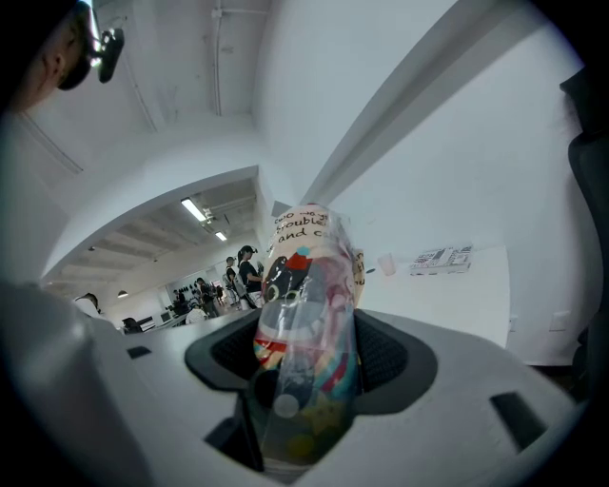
Query: What depth does the camera see the spot at pixel column 183, row 286 at (centimetres)? Digits only.
Result: 437.1
Query: Camera-to-spot at pixel column 378, row 231 range (centimetres)? Digits only.
Result: 83.2
Query: nearer the camera? the spot at pixel column 375, row 256 or the spot at pixel column 365, row 167
Result: spot at pixel column 365, row 167
Query: Checking: how far is the spot at pixel column 324, row 190 from my camera right now (centimetres)? Digits only.
Result: 114.8
Query: Guess how far the spot at pixel column 387, row 204 is from the lens. Answer in centimetres. Digits only.
Result: 70.0
Query: I'd like to know the distance between the spot at pixel column 375, row 256 and the spot at pixel column 378, row 231. Answer in centimetres. Digits only.
Result: 19.5
Query: I'd like to know the distance between the spot at pixel column 183, row 286 and the spot at pixel column 338, row 160. Answer in centimetres. Digits only.
Result: 644.0
Query: I'd like the distance from the camera to the spot at pixel column 338, row 160. Answer in centimetres. Digits only.
Result: 80.4
